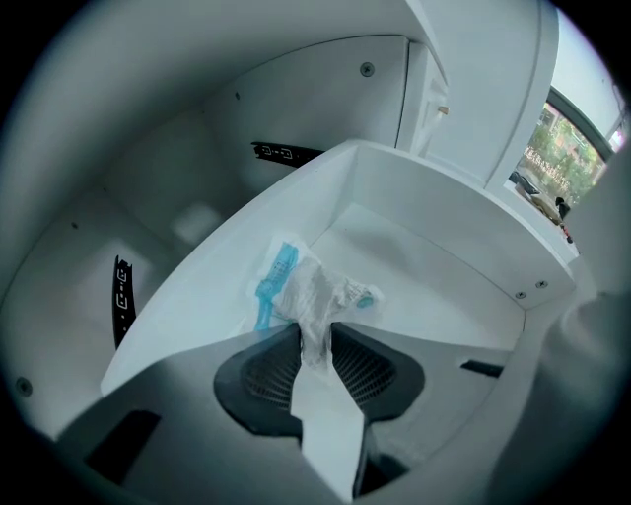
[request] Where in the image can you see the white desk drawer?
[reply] (x=444, y=266)
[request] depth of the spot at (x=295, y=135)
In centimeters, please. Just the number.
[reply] 18.6
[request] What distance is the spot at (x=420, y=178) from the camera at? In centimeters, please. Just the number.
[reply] 12.7
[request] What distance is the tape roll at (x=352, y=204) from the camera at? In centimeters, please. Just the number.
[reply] Tape roll not found
